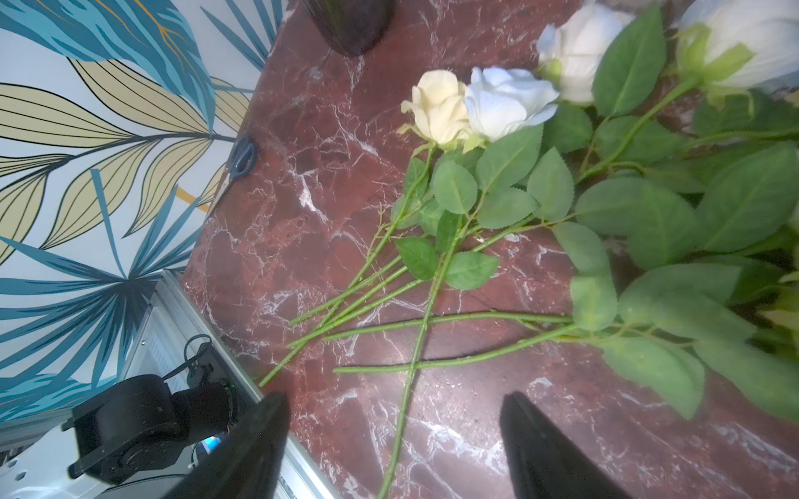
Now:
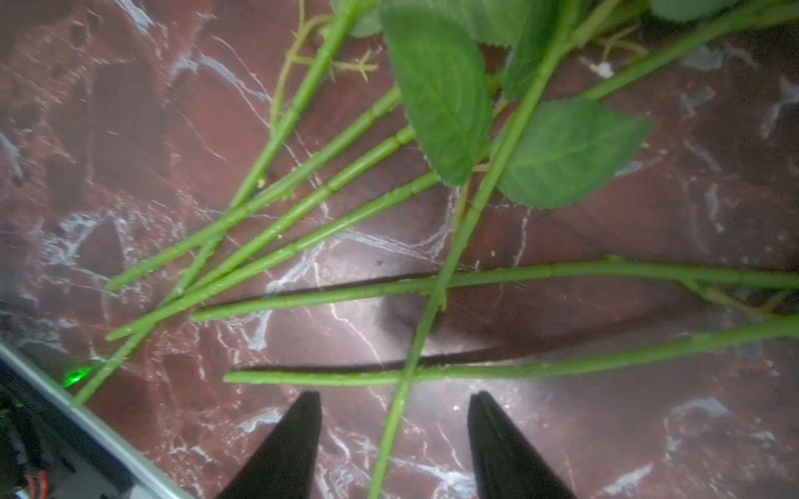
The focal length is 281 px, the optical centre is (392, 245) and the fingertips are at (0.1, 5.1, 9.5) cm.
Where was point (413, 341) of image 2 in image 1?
[415, 348]
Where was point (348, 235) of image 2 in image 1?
[392, 301]
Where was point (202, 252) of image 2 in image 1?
[332, 308]
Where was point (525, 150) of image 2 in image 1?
[452, 268]
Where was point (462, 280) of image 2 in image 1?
[434, 319]
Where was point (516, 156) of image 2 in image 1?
[449, 270]
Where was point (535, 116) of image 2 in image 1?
[453, 257]
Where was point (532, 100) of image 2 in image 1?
[450, 252]
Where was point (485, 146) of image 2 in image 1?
[438, 266]
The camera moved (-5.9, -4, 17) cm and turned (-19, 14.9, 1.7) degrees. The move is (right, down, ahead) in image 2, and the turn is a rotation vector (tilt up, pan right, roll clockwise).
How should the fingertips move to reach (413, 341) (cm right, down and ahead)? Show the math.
In image 1: (415, 348)
Lens distortion: small, but non-square pixels can throw off triangulation
Depth by eye ≈ 13.0 cm
Right of the camera ≈ 1.0 cm
Down from the camera ≈ 4.2 cm
From the fingertips = (right, down, depth) − fingertips = (1.0, 4.2, 13.0) − (0.1, 5.1, 9.5) = (0.9, -0.9, 3.5) cm
Would closing now pinch that exact spot? no
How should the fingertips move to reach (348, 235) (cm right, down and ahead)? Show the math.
In image 1: (392, 301)
Lens distortion: small
Without the rotation = (392, 301) rotated by (19, -14.9, -1.7) degrees = (317, 208)
Shift in x = 317 − 348 = -31 px
Pixels from centre = 317 − 392 = -75 px
Depth = (focal length × move right − pixels from centre × move ahead) ÷ shift = (281 × (-5.9) − (-75) × 17) ÷ (-31) = (-1657.9 − (-1275)) ÷ (-31) = -382.9 ÷ (-31) = 12.4 cm
Right of the camera = (x − centre x) × depth ÷ focal length = (348 − 392) × 12.4 ÷ 281 = -1.9 cm
Down from the camera = (y − centre y) × depth ÷ focal length = (235 − 245) × 12.4 ÷ 281 = -0.4 cm
From the fingertips = (right, down, depth) − fingertips = (-1.9, -0.4, 12.4) − (0.1, 5.1, 9.5) = (-2.0, -5.5, 2.9) cm
Would closing now pinch that exact spot? no
